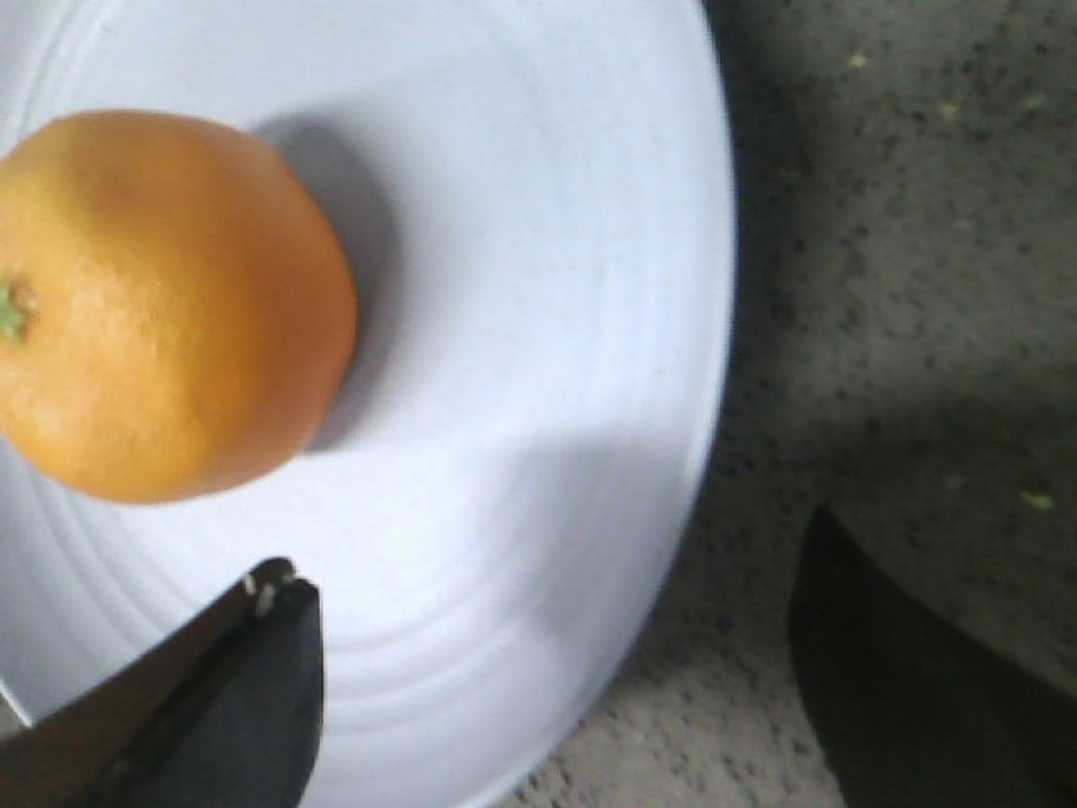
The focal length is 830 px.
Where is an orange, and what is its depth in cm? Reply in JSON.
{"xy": [177, 293], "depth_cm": 13.5}
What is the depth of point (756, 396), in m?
0.148
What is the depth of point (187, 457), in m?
0.146
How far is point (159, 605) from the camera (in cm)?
21.1
